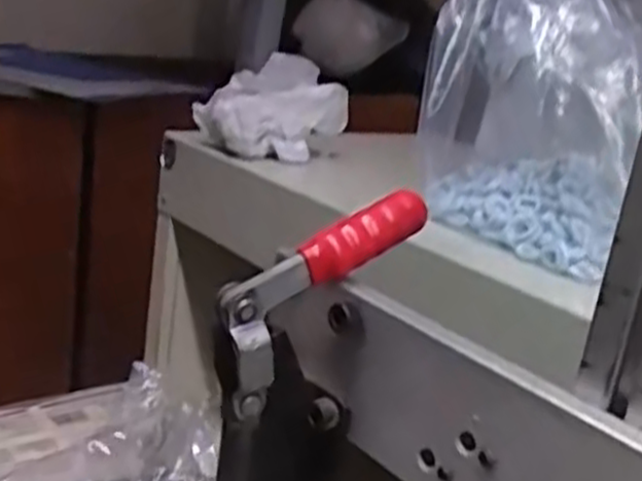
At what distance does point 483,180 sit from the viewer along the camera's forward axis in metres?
0.495

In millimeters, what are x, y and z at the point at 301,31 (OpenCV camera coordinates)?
(-46, -510, 1969)

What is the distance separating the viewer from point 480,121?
0.487m

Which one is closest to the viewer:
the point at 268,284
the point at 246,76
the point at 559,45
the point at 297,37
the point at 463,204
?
the point at 268,284

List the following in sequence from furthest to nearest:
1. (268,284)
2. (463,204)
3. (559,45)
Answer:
(463,204), (559,45), (268,284)

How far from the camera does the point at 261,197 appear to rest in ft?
1.990

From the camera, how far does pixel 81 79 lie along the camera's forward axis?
2.090 meters

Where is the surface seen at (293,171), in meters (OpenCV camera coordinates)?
(-0.020, -0.050, 0.577)

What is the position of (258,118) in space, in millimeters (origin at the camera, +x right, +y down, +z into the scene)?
(-41, -81, 537)

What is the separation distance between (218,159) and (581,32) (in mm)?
241

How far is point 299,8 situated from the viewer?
2092mm

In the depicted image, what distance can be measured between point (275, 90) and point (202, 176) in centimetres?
9.1

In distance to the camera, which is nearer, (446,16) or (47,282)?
(446,16)

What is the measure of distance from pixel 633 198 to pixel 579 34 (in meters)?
0.212

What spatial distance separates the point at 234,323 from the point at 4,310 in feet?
1.146

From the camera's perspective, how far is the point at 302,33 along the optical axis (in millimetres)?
1979

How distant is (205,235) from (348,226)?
33.1 cm

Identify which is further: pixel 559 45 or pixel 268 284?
pixel 559 45

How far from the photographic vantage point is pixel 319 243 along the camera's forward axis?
313 mm

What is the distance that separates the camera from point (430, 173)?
0.488 metres

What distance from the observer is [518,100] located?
49.1 centimetres

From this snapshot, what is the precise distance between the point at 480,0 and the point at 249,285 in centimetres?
24.9

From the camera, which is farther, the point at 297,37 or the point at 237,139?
the point at 297,37
